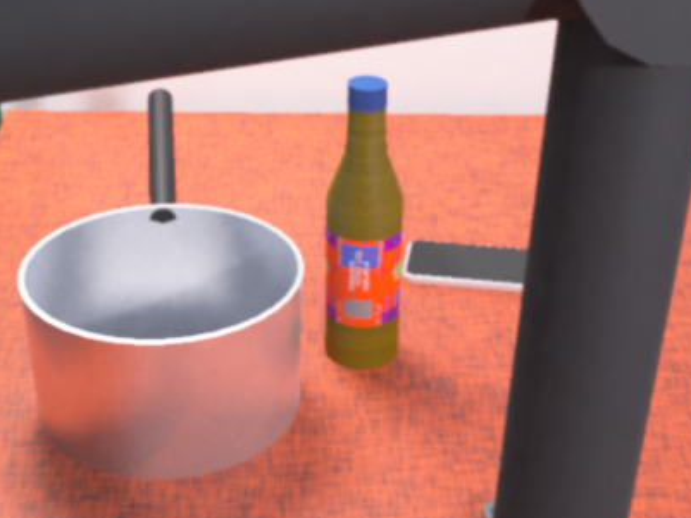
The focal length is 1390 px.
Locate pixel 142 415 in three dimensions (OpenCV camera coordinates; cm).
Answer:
(-13.7, 10.6, 94.9)

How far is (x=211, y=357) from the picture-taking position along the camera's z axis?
93.6 centimetres

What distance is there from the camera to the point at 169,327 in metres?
1.141

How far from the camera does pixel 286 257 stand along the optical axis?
105.1 centimetres

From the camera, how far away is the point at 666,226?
18.03 inches

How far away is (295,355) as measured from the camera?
101.2cm

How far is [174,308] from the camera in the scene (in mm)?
1133

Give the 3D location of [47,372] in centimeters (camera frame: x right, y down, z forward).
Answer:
(-20.5, 7.9, 97.3)

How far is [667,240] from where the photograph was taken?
46.2 cm

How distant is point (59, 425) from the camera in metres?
0.990

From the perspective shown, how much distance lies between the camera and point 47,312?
1.055 m
